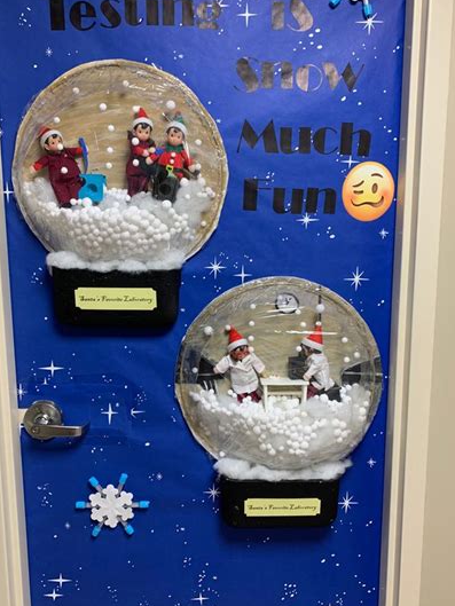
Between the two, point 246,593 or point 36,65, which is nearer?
point 36,65

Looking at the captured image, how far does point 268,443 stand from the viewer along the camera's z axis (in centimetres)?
88

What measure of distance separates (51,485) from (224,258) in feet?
1.77

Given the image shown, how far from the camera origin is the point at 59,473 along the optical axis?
3.07ft

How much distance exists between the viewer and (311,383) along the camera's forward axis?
0.90 m

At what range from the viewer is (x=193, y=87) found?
83 cm

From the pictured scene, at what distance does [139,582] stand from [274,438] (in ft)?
1.35

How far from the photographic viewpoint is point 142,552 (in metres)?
0.96

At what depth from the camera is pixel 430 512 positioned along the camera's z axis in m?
0.95

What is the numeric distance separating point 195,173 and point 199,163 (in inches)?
0.8

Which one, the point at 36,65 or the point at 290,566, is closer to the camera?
the point at 36,65

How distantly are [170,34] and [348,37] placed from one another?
0.30 meters

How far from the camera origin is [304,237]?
884 mm

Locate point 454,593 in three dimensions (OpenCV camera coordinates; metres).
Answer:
(0.44, 0.56, 0.98)

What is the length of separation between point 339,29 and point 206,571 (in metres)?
1.01

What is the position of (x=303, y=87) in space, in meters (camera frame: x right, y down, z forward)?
(0.13, -0.36, 0.84)

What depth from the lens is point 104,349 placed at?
90 cm

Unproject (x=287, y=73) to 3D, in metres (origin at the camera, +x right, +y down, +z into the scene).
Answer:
(0.10, -0.38, 0.84)

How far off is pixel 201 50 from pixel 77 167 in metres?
0.28

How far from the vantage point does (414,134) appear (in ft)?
2.74
